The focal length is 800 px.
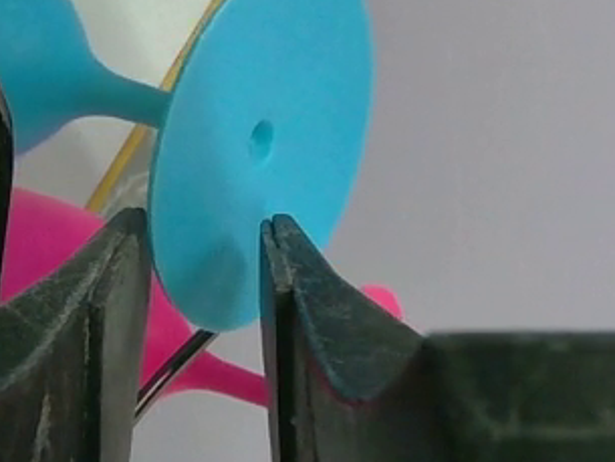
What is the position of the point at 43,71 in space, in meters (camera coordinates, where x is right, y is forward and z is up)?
(-0.067, 0.192, 0.040)

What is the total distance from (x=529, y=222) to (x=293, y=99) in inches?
19.36

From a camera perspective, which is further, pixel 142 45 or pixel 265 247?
pixel 142 45

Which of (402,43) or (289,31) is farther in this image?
(402,43)

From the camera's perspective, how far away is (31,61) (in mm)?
191

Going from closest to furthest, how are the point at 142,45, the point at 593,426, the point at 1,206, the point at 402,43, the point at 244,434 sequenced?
1. the point at 593,426
2. the point at 1,206
3. the point at 142,45
4. the point at 402,43
5. the point at 244,434

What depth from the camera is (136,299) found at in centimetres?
13.8

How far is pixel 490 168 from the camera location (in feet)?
1.984

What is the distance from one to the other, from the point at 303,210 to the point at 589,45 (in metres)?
0.393

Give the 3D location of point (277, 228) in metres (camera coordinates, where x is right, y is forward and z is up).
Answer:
(-0.005, 0.136, 0.001)

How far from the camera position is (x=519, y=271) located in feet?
2.136

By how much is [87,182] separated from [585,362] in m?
0.390

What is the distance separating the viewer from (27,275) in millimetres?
259

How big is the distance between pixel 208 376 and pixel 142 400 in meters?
0.064

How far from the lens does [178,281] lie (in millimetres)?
137

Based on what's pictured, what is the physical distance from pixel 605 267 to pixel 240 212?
1.678 feet

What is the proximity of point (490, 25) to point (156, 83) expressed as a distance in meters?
0.236

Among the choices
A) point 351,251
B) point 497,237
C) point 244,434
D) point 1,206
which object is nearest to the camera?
point 1,206

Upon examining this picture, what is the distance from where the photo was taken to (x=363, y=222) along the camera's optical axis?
70.4 centimetres

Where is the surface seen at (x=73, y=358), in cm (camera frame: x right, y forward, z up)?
(-2.6, 9.0, -1.4)

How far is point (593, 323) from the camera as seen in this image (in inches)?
25.40

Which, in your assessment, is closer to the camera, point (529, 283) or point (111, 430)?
point (111, 430)

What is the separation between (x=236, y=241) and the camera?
151mm
